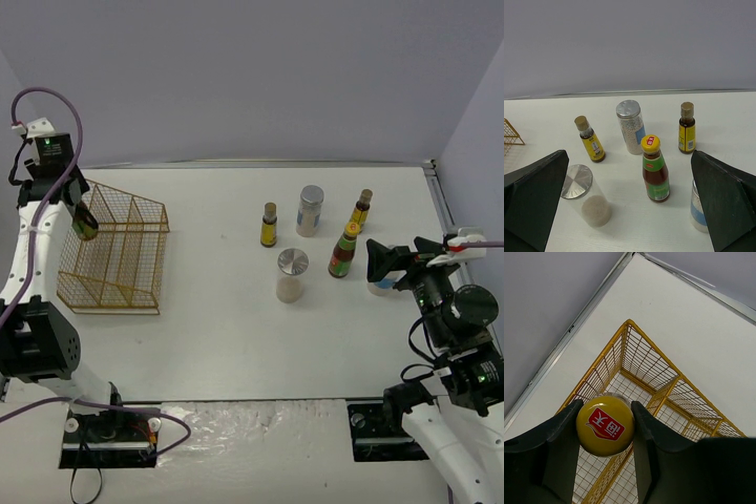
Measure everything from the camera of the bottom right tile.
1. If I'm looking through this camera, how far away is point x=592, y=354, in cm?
41.4 cm
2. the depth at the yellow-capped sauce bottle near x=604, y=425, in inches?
4.1 in
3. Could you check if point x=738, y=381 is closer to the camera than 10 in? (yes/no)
No
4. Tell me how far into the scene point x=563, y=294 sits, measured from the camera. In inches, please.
14.1 in
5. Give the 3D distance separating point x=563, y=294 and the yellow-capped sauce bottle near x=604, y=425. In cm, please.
32.4 cm
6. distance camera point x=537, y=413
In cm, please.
38.6 cm
